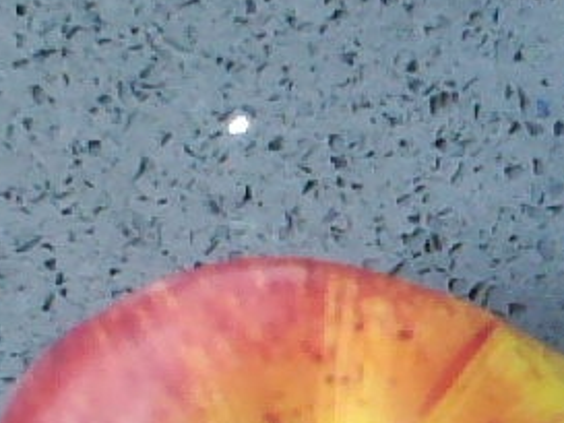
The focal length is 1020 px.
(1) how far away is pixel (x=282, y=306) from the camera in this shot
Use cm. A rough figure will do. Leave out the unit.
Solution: 9
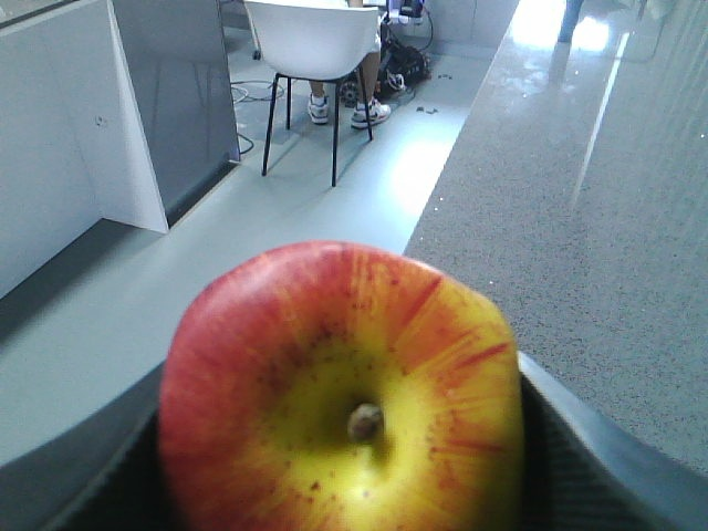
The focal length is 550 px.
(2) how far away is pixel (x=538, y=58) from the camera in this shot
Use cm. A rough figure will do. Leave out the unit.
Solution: 149
